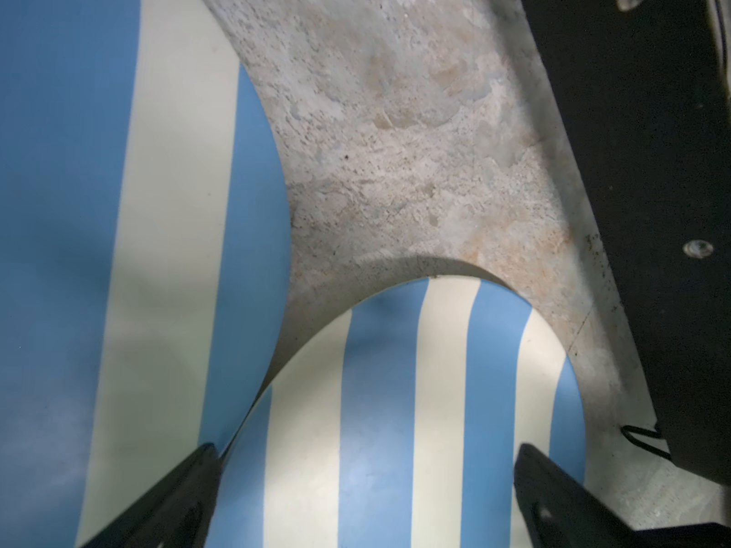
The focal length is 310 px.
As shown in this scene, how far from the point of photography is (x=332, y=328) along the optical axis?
0.117 metres

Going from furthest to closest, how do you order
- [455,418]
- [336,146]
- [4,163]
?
[455,418], [336,146], [4,163]

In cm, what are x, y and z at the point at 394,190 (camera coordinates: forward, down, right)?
(13.6, -3.4, 1.3)

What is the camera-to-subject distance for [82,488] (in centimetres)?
9.1

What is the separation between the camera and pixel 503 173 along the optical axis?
16.2 cm

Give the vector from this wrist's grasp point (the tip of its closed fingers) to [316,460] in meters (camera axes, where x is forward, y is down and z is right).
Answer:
(0.029, 0.017, -0.019)

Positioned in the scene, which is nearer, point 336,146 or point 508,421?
point 336,146

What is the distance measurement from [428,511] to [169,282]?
5.76 inches

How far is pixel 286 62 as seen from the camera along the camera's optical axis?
116mm

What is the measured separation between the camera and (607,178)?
0.146 meters

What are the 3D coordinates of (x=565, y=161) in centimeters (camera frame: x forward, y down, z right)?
(18.2, -6.2, 11.8)

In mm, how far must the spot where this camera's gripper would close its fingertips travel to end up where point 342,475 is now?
44

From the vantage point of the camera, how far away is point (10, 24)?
83 mm

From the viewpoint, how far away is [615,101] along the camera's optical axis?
0.422 ft

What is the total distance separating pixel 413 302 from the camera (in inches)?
5.14

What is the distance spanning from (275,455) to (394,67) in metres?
0.156

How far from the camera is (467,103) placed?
0.498ft

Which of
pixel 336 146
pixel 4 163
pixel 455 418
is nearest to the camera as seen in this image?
pixel 4 163

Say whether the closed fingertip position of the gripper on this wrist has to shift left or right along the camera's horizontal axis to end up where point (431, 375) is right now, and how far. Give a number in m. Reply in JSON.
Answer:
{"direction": "right", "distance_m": 0.032}

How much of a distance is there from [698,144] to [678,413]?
145 mm

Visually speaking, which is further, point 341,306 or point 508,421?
point 508,421

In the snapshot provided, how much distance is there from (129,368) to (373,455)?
0.320ft

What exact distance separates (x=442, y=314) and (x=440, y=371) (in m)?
0.026

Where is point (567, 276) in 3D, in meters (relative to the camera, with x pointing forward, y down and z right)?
(0.185, 0.002, 0.122)

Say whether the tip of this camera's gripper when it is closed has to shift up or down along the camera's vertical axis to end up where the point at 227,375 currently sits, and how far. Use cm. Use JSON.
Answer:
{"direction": "up", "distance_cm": 2.1}

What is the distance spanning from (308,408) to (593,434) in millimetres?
196

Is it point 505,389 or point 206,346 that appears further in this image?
point 505,389
